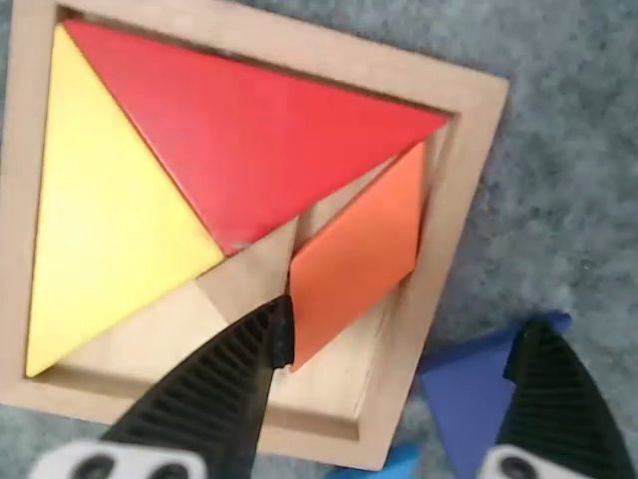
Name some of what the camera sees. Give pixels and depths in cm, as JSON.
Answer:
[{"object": "square wooden tray", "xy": [469, 200], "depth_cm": 12.6}]

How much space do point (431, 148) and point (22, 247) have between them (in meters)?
0.12

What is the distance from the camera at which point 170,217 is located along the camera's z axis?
128mm

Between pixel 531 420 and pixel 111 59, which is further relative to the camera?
pixel 111 59

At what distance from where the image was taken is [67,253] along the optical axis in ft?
0.43

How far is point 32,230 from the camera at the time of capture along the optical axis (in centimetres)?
12.8

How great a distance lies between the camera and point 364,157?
0.12 m

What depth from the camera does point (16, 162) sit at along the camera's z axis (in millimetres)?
123

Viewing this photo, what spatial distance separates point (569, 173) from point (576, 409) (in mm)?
70

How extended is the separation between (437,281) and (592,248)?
0.05m

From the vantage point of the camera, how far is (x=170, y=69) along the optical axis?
11.8 centimetres

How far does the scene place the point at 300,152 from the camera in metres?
0.12

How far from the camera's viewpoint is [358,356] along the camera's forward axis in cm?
14.5

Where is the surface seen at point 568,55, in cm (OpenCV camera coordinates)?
(6.8, -4.8, 12.2)

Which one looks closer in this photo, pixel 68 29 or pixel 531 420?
pixel 531 420

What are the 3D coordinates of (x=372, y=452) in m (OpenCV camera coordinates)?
(0.019, 0.070, 0.145)

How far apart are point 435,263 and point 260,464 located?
0.09 m
